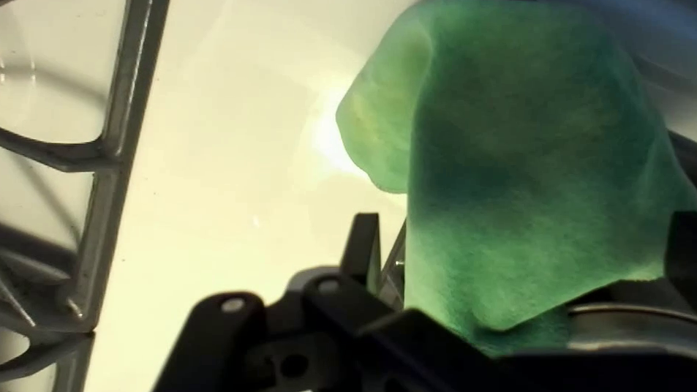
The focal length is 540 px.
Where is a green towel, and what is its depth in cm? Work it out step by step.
Location: (499, 116)
Edges: (433, 0), (574, 297)
Size in the image = √((574 - 433)² + (297 - 0)²) = 329 px
Real size ≈ 9.9 cm
Distance = focal length × real size / size in the image = 540 × 9.9 / 329 = 16.2 cm
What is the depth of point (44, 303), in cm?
29.2
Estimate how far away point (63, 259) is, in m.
0.312
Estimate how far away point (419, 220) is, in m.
0.165
